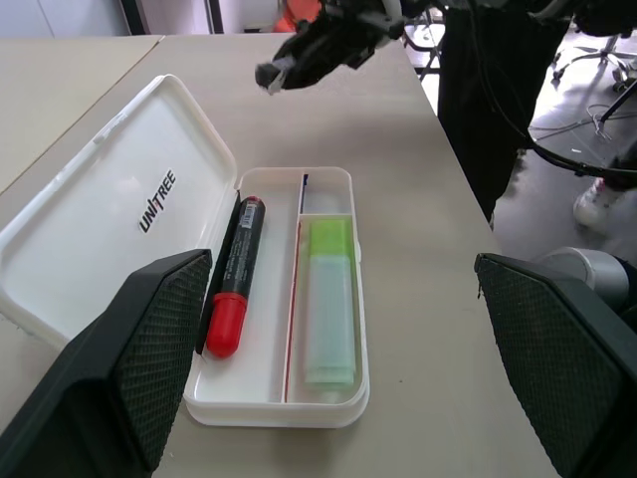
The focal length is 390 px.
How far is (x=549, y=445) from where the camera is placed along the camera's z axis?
0.234 feet

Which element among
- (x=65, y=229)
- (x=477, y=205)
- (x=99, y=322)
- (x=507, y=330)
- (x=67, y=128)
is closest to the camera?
(x=99, y=322)

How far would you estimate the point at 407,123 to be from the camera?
386 mm

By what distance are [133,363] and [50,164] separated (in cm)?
34.8

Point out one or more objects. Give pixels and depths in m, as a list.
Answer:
- light-green marker [328, 302]: 0.215 m
- red marker [234, 274]: 0.223 m

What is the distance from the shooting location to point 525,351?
0.08 m

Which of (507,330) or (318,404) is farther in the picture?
(318,404)

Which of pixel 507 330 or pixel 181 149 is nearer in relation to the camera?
pixel 507 330

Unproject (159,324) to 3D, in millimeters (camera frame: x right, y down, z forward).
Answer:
(-29, 15, 70)

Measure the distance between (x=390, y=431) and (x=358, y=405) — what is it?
0.02 metres

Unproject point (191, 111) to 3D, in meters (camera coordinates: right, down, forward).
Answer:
(-0.085, -0.087, 0.261)

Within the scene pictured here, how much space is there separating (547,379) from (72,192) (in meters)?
0.17

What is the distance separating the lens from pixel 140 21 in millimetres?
1110

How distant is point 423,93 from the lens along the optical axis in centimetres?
43.8

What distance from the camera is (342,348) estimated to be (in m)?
0.19

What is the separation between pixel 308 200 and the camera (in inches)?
11.75

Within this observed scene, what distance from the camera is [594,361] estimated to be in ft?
0.20

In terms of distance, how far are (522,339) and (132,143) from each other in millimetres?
197
